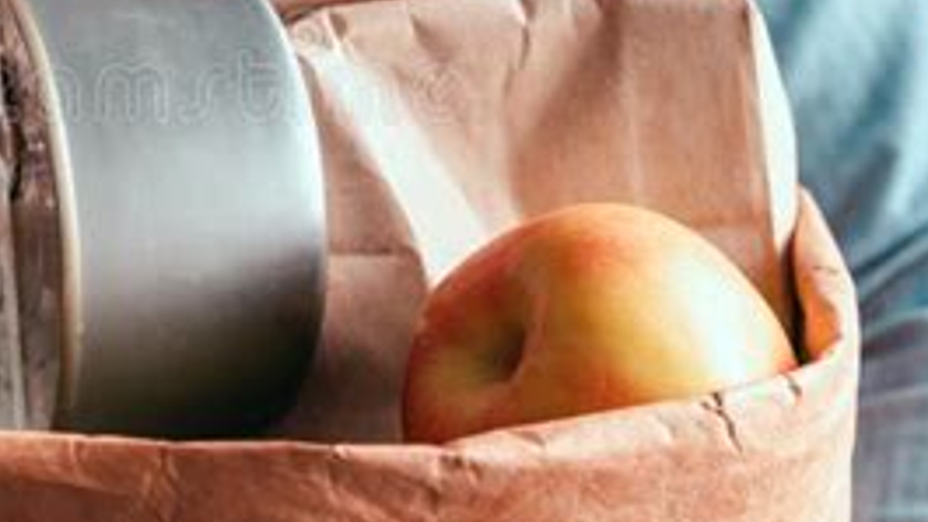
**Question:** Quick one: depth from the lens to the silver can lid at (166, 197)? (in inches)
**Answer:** 21.6 inches

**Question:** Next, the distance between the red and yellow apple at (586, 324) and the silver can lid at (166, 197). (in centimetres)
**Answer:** 7.3 centimetres

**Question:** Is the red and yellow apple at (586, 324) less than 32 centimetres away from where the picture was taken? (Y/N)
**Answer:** N

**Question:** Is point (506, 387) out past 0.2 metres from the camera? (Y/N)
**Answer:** Y

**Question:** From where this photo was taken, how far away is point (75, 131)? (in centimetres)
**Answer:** 54.5 centimetres

